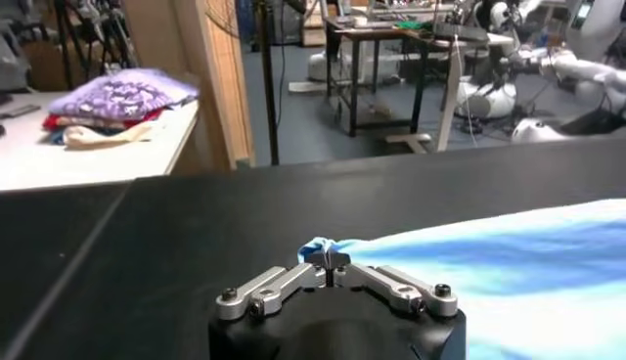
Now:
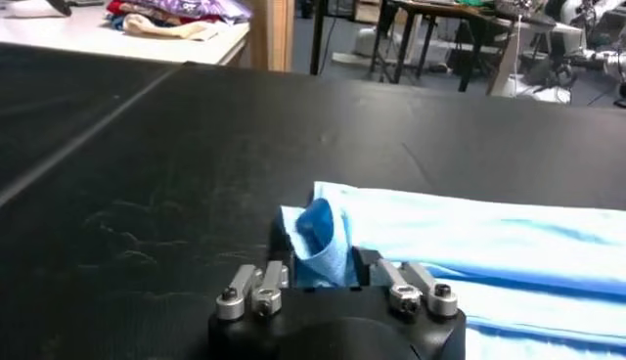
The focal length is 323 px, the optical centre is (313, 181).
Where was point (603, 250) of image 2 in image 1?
out of view
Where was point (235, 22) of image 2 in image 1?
[182, 104]
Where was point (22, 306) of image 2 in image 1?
out of view
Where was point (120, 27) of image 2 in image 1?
[61, 142]
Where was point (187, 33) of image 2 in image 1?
[133, 136]
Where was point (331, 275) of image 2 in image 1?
out of view
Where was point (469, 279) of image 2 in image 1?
out of view
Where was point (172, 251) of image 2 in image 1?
out of view
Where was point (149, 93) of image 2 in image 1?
[99, 237]
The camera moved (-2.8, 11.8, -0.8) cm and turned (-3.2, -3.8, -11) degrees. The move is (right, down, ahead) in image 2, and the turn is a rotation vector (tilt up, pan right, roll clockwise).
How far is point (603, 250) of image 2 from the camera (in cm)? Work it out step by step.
Same point in image 1: out of view, so can't triangulate
Depth ≈ 26.2 cm
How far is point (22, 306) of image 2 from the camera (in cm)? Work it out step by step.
Same point in image 1: out of view, so can't triangulate
Depth ≈ 18.7 cm
